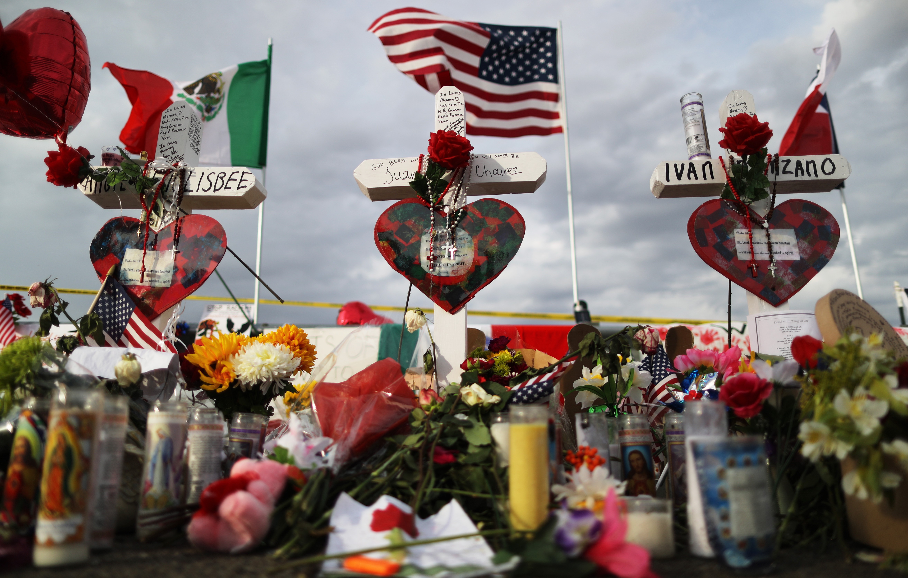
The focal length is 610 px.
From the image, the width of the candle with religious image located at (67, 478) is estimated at 64 millimetres.
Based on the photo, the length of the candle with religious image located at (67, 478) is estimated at 221 millimetres.
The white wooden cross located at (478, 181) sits 1403 millimetres from the camera.
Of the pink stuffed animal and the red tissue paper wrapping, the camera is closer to the pink stuffed animal.
